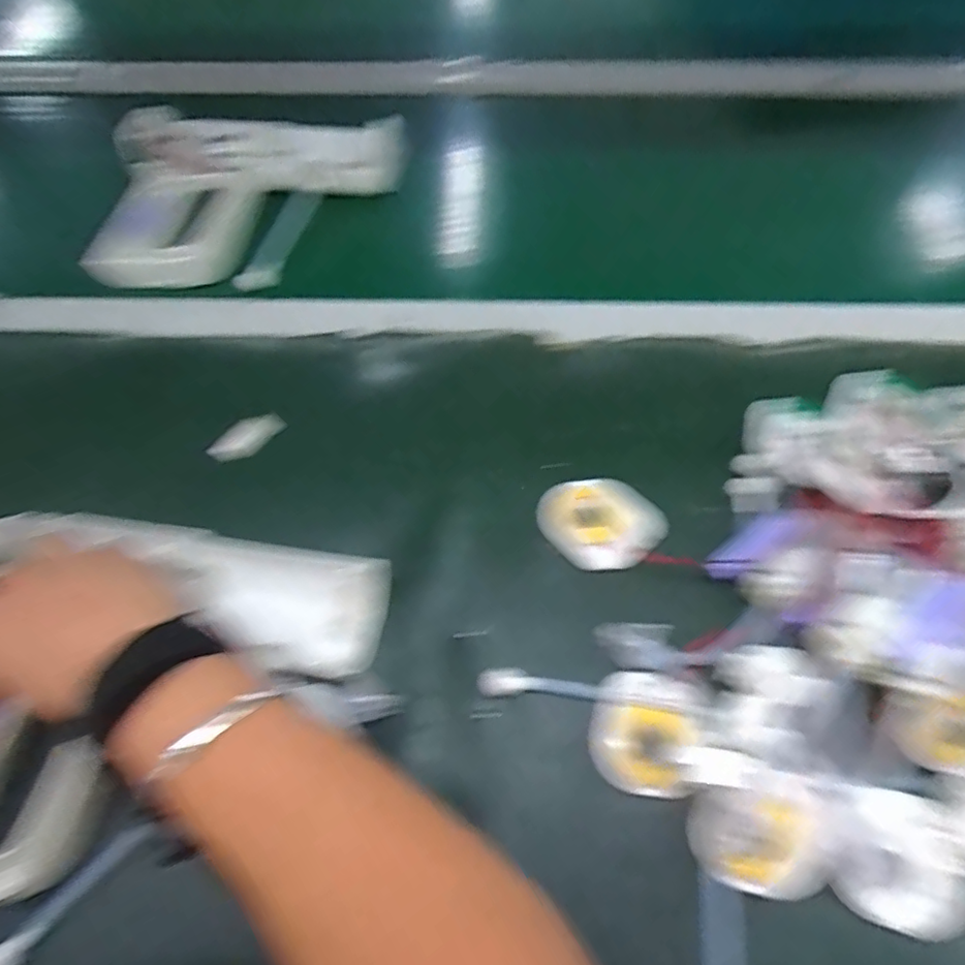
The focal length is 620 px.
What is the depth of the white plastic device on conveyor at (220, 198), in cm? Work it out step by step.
Endpoints: (117, 155), (405, 168)
Physical size: about 24.0 cm
Apparent size = sqrt((405 - 117)^2 + (168 - 155)^2) = 288 px
Depth = focal length * physical size / apparent size = 620 * 24.0 / 288 = 51.7 cm
